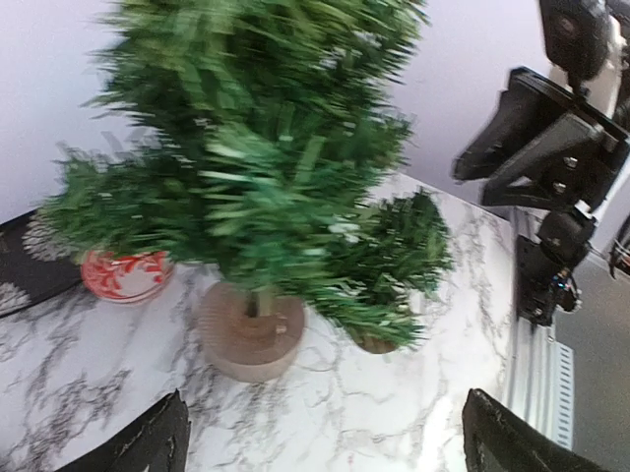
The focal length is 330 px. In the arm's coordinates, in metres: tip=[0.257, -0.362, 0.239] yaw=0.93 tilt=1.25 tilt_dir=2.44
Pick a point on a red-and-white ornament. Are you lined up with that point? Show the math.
Red-and-white ornament: at (126, 274)
Going straight down, the gripper lands: below the image
Error right in the image ≈ -0.207 m
Error up in the image ≈ 0.202 m
Image right, in the arm's axes = (cos(yaw), sin(yaw)) = (cos(0.93), sin(0.93)) = (0.598, 0.802)
Image up, in the arm's axes = (-sin(yaw), cos(yaw)) = (-0.802, 0.598)
Move = error right × image right + error up × image up = -0.207 × (0.598, 0.802) + 0.202 × (-0.802, 0.598) = (-0.286, -0.045) m
Target = tip + move = (0.257, -0.362) + (-0.286, -0.045) = (-0.029, -0.407) m
Length of the move = √((-0.286)² + (-0.045)²) = 0.290 m
Lined up (within 0.02 m)? 0.290 ≥ 0.02, so no
